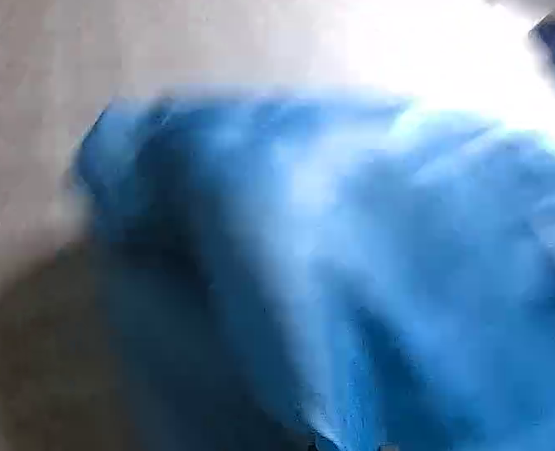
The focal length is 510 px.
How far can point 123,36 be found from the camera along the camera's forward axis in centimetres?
29.1

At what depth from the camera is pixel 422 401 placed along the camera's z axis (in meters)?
0.143

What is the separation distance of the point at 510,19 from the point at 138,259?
51.7 cm

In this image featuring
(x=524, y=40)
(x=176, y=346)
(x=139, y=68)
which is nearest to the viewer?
(x=176, y=346)

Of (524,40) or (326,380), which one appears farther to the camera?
(524,40)

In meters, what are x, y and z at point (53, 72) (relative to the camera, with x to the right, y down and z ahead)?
(-0.126, -0.089, 0.258)

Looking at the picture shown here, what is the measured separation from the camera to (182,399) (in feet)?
0.553

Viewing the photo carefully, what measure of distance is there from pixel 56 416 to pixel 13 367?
2.6cm

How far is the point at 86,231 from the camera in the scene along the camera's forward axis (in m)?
0.210

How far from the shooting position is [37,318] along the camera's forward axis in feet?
0.598

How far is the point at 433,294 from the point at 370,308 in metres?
0.029

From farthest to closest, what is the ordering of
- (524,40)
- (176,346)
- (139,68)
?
(524,40), (139,68), (176,346)

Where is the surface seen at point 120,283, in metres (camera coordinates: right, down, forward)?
(-0.061, 0.020, 0.190)

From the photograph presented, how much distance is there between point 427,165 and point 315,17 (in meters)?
0.218

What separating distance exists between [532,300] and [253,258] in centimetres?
11.1

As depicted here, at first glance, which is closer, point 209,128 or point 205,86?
point 209,128

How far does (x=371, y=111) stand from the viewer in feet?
0.708

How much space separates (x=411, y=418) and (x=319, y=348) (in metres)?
0.040

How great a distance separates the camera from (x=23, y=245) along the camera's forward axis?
0.198 meters

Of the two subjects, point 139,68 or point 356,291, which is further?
point 139,68

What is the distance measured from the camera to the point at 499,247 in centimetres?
18.4

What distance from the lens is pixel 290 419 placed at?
0.395ft

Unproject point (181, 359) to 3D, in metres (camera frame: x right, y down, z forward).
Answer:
(-0.034, 0.046, 0.173)
